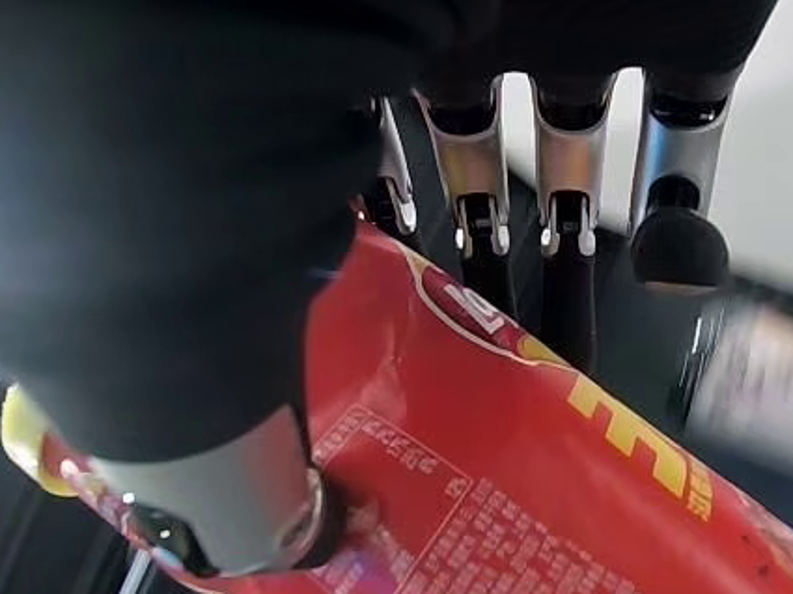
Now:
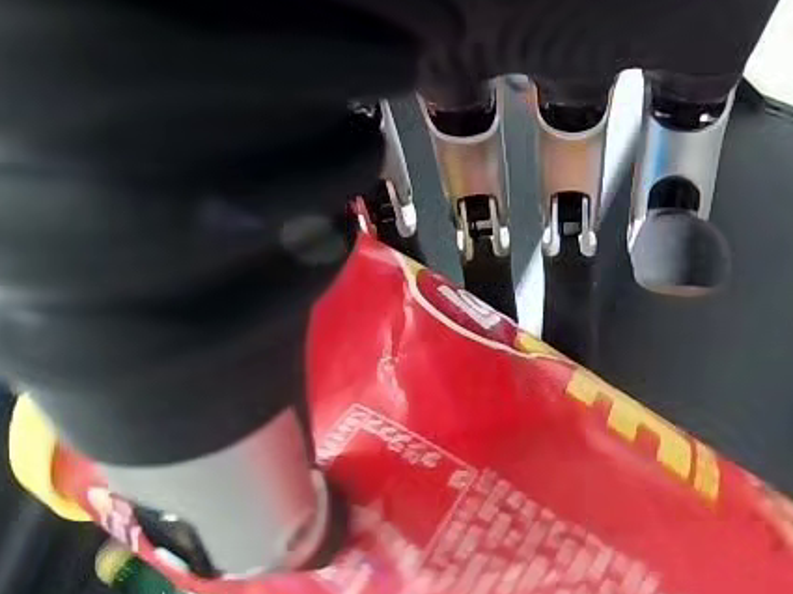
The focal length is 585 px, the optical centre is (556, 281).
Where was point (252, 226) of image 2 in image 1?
on the gripper
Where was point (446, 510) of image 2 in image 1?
moved
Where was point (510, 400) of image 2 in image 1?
moved
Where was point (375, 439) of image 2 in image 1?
moved
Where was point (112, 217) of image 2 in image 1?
on the gripper
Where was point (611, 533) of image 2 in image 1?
moved
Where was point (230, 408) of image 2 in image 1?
on the gripper
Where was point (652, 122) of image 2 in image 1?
on the gripper
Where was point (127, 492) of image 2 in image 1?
on the gripper
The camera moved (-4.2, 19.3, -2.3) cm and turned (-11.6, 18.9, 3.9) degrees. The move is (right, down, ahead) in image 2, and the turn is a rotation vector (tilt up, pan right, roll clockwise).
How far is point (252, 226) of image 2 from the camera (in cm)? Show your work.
Same point in image 1: it moves with the camera, so can't triangulate
Estimated depth ≈ 5.8 cm
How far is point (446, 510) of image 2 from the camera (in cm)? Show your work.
Same point in image 1: it moved, so can't triangulate
Estimated depth ≈ 9.8 cm
